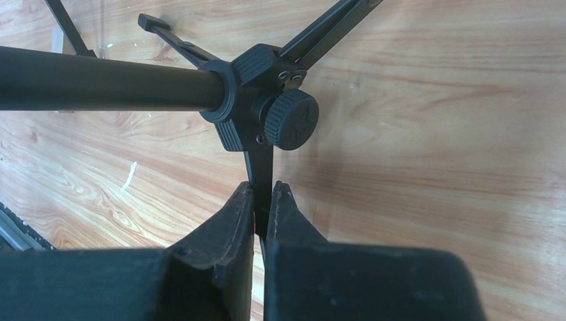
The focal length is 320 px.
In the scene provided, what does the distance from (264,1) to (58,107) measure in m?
0.114

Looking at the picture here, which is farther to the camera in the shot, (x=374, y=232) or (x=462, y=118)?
(x=374, y=232)

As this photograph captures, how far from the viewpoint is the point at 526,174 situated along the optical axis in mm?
105

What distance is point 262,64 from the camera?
4.36 inches

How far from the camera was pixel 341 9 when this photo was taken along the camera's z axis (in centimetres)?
11.3

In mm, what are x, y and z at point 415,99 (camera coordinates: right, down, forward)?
(50, -23, 122)

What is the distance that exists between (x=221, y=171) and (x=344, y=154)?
0.077 metres

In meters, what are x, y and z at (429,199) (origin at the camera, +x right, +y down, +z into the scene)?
(0.055, 0.015, 0.122)

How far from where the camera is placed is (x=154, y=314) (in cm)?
3.6

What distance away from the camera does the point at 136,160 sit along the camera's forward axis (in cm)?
23.9

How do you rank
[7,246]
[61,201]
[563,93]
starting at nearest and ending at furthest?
[563,93], [61,201], [7,246]

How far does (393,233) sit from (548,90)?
70mm

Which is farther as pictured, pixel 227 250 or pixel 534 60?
pixel 534 60

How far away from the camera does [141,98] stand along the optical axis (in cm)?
9.3

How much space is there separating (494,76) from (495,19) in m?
0.019

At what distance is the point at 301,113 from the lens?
115 millimetres

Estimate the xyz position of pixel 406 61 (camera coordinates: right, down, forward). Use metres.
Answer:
(0.047, -0.038, 0.123)

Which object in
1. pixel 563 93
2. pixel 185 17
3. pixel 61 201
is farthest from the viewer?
pixel 61 201

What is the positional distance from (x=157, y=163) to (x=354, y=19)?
0.165 m

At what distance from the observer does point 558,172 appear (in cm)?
10.1

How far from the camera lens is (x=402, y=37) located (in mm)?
123

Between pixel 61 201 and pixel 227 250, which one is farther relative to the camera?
pixel 61 201

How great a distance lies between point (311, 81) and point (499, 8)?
7.3 centimetres
